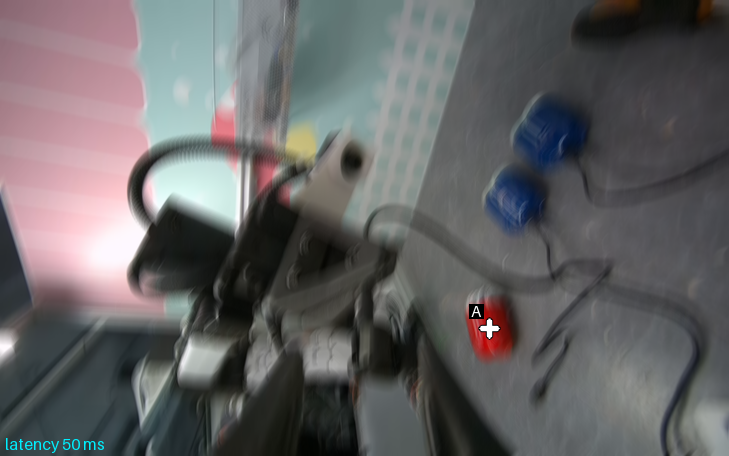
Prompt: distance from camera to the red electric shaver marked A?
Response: 31.3 centimetres.

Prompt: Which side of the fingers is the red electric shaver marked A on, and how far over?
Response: 15.8 centimetres to the right.

